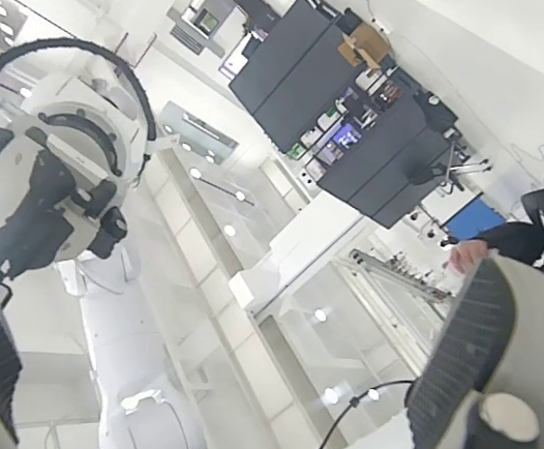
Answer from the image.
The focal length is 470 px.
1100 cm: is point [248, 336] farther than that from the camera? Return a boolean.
false

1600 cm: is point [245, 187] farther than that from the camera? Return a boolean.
false

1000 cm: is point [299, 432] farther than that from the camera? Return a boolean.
false

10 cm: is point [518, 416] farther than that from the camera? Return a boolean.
false

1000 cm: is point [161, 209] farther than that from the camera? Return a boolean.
false

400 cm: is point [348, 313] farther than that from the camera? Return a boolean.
true

